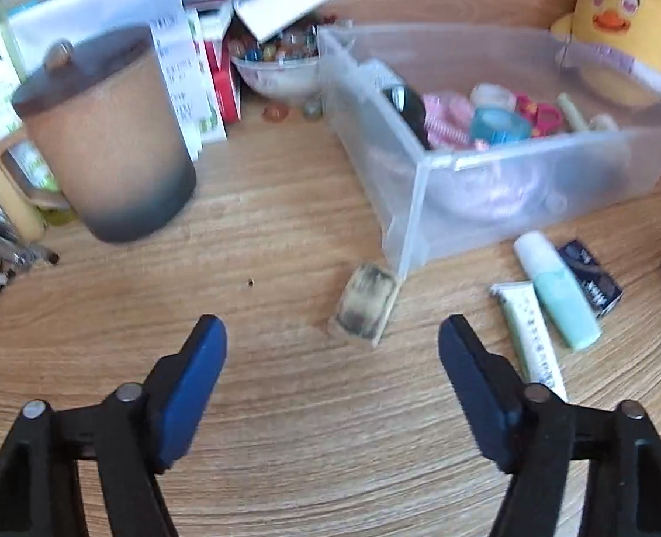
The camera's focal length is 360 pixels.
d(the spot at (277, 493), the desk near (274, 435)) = 1.0 inches
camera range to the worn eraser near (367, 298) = 6.6 inches
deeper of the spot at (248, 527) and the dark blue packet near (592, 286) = the dark blue packet near (592, 286)
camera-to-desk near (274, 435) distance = 5.5 inches
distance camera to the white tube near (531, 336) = 5.7 inches
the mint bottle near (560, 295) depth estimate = 6.2 inches
